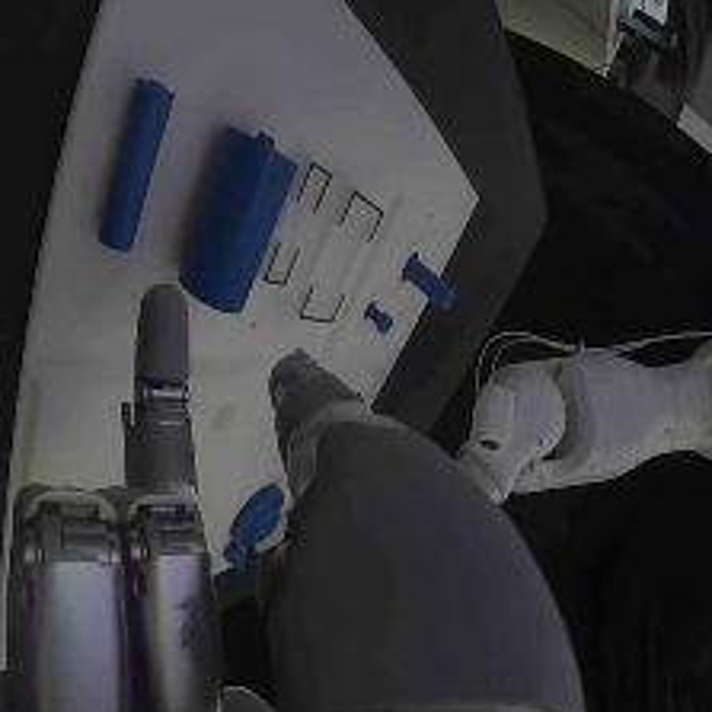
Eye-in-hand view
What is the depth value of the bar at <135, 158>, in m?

I'd estimate 0.130 m.

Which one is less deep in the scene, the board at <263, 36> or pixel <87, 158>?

pixel <87, 158>

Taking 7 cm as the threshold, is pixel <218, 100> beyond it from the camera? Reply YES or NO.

YES

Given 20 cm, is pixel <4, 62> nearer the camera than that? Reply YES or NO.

YES

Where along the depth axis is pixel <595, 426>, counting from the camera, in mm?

451 mm, roughly.

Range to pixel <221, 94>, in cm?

It's 16.4 cm away.

